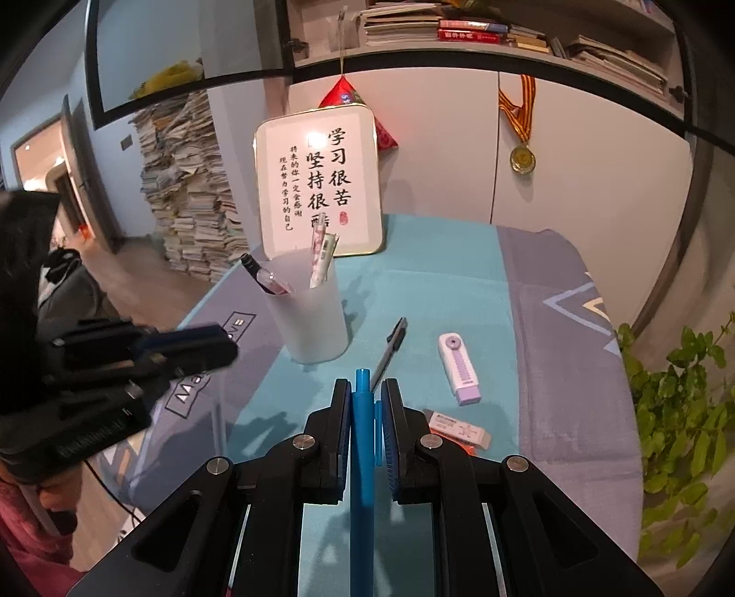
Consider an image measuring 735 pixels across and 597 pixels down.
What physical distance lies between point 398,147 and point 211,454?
679mm

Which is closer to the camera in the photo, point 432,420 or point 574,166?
point 432,420

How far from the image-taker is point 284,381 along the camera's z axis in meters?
0.273

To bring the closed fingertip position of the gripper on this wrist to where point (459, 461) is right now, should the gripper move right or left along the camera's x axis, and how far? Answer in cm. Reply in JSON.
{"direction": "right", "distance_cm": 2.6}

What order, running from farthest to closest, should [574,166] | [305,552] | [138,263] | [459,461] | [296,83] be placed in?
[138,263] → [296,83] → [574,166] → [305,552] → [459,461]

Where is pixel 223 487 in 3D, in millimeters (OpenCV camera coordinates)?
(-37, 45, 57)

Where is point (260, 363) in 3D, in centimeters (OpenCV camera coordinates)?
(-11.5, 5.5, 29.1)

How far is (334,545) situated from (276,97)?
85.6 cm

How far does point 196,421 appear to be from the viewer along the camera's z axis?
237mm

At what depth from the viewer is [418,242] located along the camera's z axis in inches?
17.33

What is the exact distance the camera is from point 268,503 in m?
0.053

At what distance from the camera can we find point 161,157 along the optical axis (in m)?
0.914

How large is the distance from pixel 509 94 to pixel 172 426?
78.0 centimetres

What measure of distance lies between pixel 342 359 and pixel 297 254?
4.53 inches

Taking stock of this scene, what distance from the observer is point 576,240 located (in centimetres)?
54.0

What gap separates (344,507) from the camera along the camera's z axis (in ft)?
0.585

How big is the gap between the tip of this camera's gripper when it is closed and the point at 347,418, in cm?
3.4

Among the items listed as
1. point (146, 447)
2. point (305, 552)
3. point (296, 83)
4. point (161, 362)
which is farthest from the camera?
point (296, 83)

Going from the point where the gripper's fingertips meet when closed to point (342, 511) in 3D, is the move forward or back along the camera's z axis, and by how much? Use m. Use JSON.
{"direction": "forward", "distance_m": 0.047}

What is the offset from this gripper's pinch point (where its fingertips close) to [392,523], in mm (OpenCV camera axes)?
(19, 118, 37)

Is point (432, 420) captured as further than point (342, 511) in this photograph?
Yes

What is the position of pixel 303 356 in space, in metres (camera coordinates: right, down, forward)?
(-0.062, 0.043, 0.278)

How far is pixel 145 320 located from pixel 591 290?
70.28 inches

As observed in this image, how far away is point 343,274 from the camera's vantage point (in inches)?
15.53

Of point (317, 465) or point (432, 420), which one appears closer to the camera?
point (317, 465)

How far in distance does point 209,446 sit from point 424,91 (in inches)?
28.01

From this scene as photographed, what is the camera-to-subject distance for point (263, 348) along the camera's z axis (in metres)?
0.307
